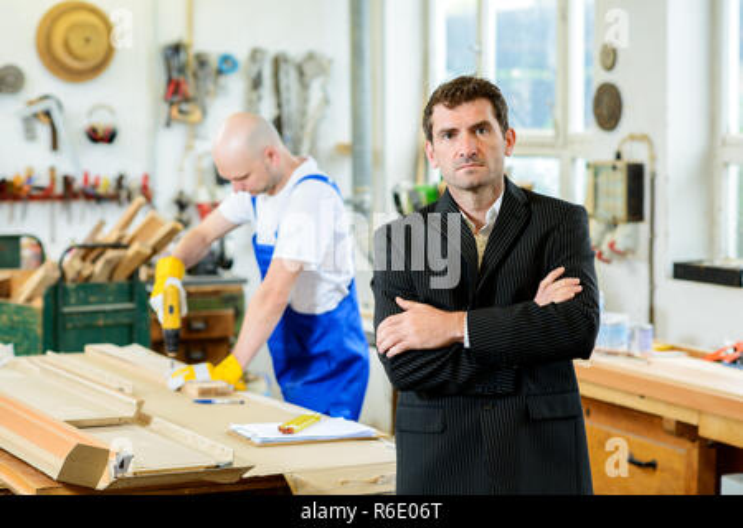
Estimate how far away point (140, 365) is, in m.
3.691
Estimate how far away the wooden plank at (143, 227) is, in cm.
485.2
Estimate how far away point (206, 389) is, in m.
3.219
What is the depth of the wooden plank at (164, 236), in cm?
462.9
